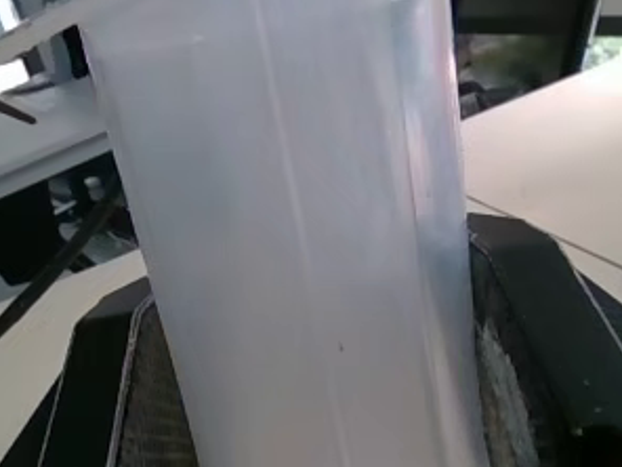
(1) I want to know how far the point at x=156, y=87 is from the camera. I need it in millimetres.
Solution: Around 71 mm.
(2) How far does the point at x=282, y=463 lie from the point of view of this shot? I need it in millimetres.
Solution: Around 83 mm.
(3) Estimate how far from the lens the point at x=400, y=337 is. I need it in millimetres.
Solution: Around 78 mm.
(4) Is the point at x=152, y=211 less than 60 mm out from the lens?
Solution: Nope.
